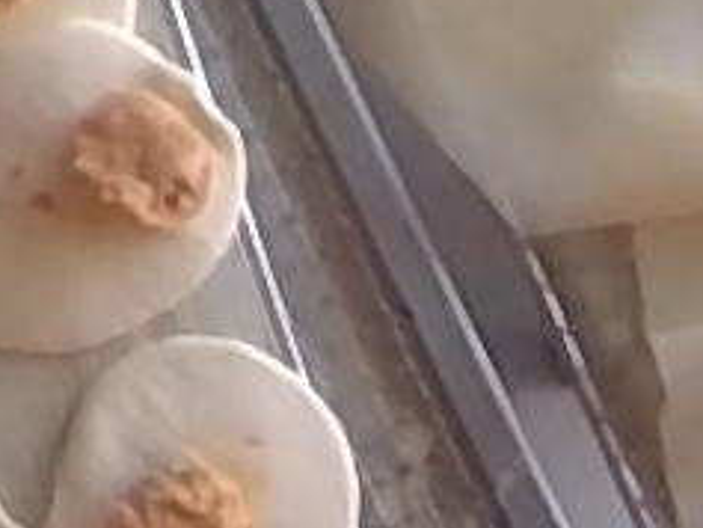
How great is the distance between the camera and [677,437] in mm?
613

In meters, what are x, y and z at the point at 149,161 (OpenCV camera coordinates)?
(-0.058, -0.030, 0.576)

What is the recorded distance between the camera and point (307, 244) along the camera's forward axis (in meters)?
0.612

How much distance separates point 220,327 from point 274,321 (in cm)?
1.6

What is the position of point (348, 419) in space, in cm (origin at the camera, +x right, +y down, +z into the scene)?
(-0.1, 4.7, 60.6)

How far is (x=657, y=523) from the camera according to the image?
0.606 m

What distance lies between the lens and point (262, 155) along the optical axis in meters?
0.614

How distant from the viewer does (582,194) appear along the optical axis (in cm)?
61.3

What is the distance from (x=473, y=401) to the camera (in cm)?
60.8

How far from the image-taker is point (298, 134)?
0.614 metres

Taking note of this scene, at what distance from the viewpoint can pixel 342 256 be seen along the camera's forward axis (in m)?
0.612

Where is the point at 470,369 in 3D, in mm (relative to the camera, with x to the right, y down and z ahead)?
(35, 32, 609)

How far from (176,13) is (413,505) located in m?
0.166

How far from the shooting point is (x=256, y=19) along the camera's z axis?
61.6 centimetres
